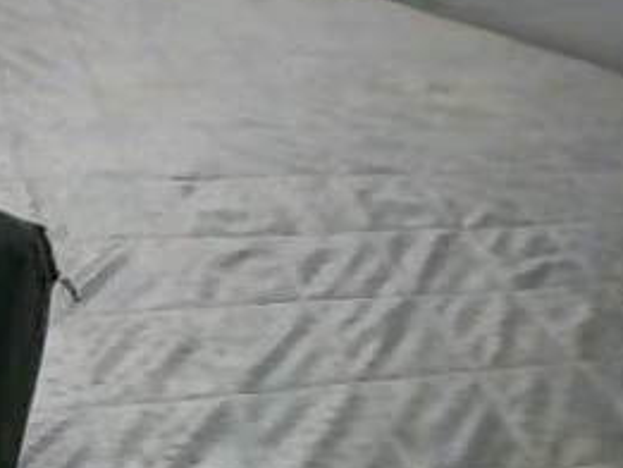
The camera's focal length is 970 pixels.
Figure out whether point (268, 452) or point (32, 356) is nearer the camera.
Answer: point (32, 356)
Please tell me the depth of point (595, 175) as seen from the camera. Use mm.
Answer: 1030 millimeters
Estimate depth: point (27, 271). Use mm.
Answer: 94 millimeters
